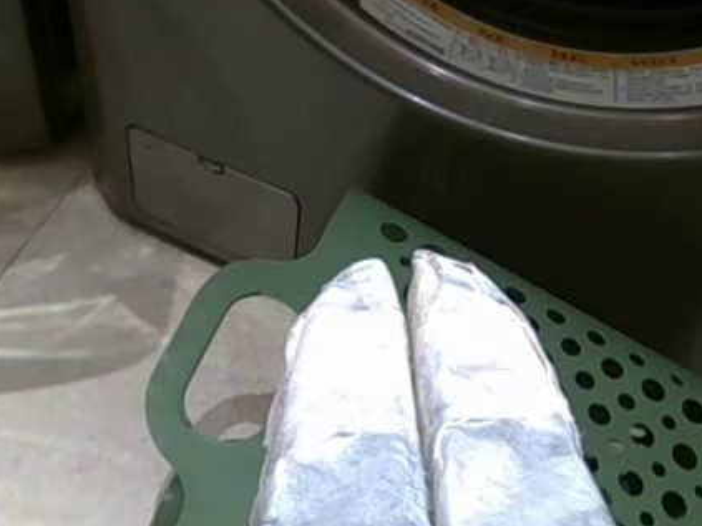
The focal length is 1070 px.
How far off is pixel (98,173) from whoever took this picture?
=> Pixel (98,173) sits 1008 millimetres from the camera.
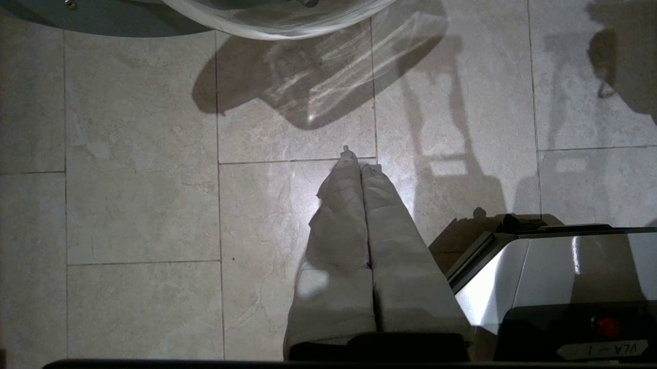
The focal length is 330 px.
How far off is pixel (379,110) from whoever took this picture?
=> Pixel (379,110) sits 713 millimetres from the camera.
